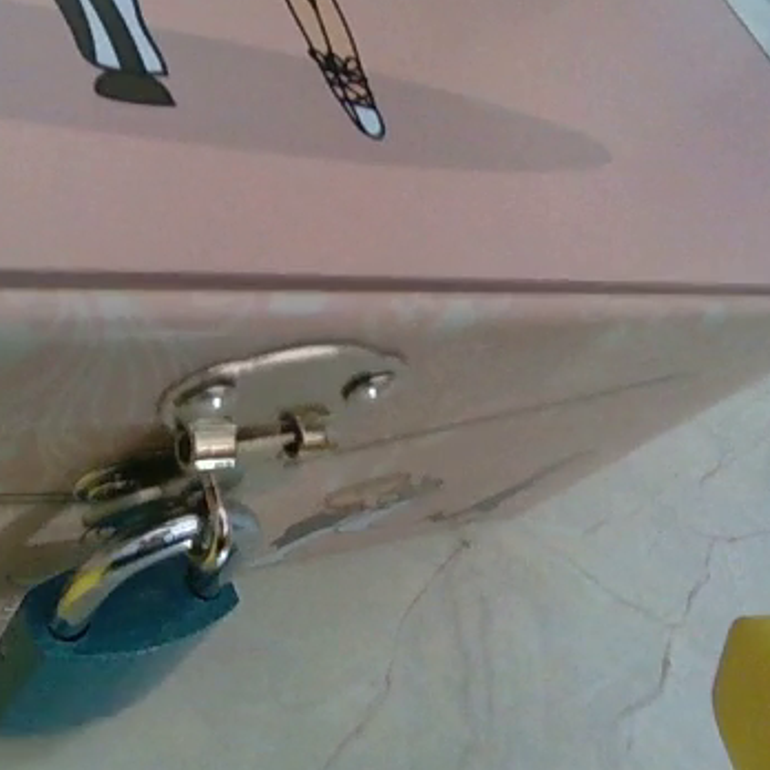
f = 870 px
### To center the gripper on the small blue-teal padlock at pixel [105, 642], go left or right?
Left

